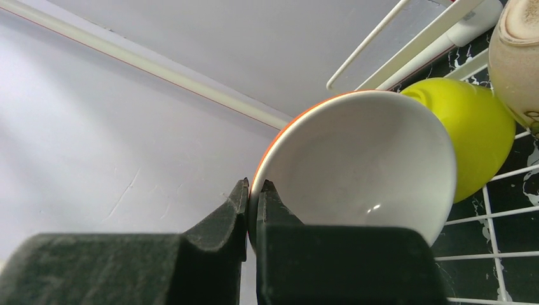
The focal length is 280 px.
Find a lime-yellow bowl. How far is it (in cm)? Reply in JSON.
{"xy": [473, 134], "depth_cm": 18.4}
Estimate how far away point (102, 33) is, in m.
0.574
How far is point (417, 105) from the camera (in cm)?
12.9
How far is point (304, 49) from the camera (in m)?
0.511
